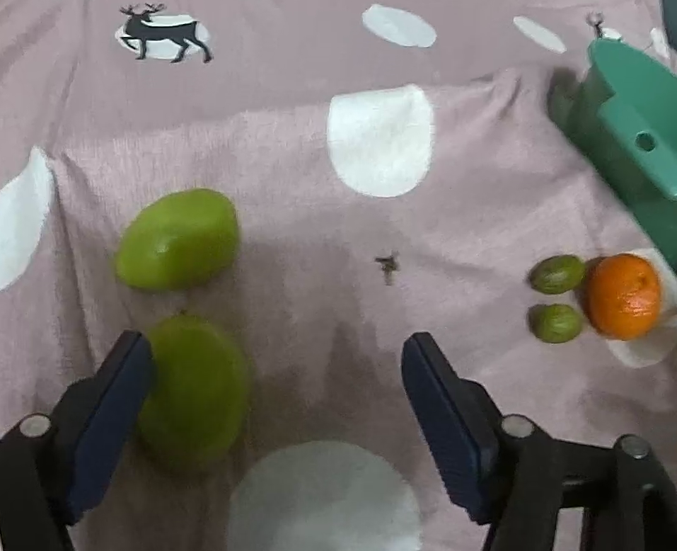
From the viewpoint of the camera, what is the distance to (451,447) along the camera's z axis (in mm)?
84

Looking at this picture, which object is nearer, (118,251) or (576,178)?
(118,251)

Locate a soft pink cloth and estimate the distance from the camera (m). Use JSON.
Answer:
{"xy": [282, 161], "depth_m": 0.196}

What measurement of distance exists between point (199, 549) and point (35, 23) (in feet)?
1.20

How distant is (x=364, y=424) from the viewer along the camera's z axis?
0.16 meters

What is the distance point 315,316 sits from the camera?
17.5 cm

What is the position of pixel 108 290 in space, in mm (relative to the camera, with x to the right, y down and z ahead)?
(-85, 7, 145)

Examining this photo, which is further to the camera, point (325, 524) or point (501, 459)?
point (325, 524)

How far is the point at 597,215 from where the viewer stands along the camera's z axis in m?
0.21

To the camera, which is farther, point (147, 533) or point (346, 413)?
point (346, 413)

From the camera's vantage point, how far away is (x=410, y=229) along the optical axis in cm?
21.0

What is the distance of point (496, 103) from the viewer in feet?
0.80

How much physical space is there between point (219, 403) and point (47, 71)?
238 millimetres

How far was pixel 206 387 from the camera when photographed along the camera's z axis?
120 mm

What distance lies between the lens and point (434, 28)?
340mm

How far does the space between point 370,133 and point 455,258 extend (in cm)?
7.6

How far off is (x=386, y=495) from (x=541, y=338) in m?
0.10

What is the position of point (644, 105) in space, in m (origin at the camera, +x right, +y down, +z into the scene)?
(0.283, -0.139, 0.297)
